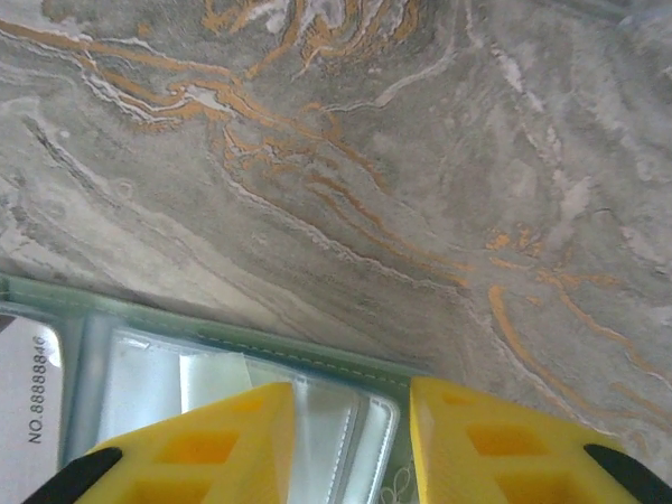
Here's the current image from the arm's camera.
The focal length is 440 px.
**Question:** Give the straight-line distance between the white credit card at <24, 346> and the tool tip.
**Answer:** around 7.2 cm

